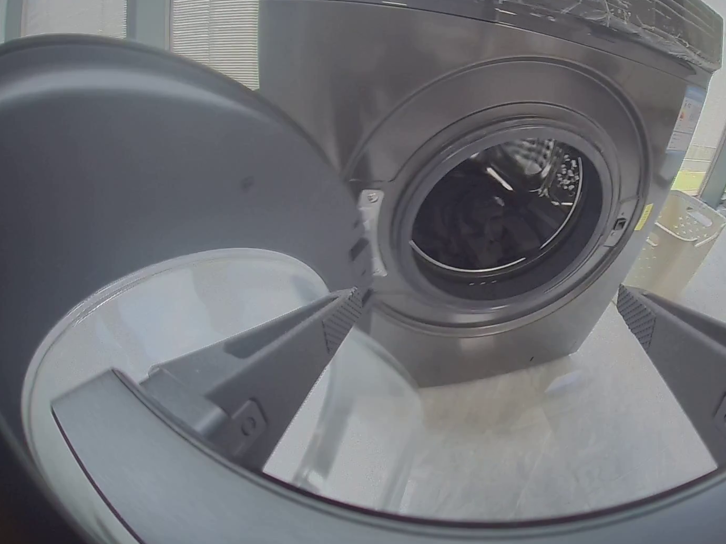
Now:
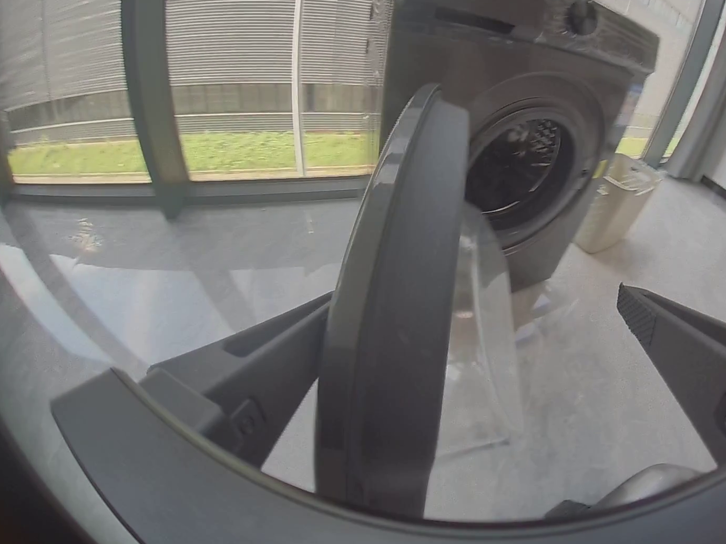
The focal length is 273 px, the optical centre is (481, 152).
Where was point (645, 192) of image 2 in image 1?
[706, 242]
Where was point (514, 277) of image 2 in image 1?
[520, 354]
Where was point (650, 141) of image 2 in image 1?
[707, 176]
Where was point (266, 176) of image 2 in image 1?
hidden
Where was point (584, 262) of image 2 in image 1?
[622, 332]
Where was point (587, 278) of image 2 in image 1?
[623, 352]
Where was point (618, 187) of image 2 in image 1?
[673, 236]
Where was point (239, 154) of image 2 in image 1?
hidden
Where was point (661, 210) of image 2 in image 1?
[723, 260]
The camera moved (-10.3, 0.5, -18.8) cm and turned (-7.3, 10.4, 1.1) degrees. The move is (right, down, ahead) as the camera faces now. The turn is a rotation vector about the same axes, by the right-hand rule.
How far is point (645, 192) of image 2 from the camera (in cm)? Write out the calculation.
Match in image 1: (706, 242)
Lens distortion: too large to triangulate
Estimated depth ≈ 103.1 cm
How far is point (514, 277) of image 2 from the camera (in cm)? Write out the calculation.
Match in image 1: (520, 354)
Lens distortion: too large to triangulate
Estimated depth ≈ 75.9 cm
